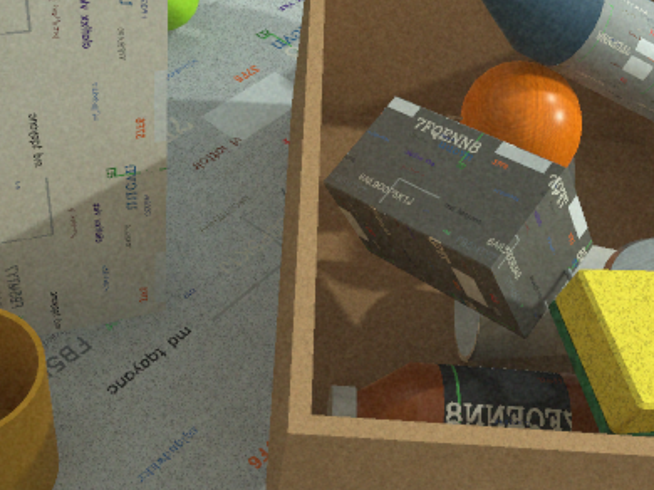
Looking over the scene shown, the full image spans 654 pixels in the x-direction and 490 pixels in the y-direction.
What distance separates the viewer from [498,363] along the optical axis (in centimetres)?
61.3

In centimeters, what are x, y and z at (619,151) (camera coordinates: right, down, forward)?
(23.8, -7.5, 77.0)

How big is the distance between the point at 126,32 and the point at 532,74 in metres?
0.260

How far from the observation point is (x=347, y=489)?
40.2 cm

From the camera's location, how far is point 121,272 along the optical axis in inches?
22.60

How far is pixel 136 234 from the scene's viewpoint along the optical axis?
55.4 cm

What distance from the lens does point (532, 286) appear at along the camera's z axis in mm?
498

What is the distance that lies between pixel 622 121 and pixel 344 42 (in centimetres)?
23.6

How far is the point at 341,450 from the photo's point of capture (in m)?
0.380

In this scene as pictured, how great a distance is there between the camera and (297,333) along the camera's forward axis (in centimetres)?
40.2

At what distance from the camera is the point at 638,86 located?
0.587m

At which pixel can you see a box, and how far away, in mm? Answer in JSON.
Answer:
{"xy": [463, 212], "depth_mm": 485}

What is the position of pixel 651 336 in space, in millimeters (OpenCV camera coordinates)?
(148, 42, 436)

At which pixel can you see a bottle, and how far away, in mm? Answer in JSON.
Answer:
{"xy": [604, 36], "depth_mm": 561}
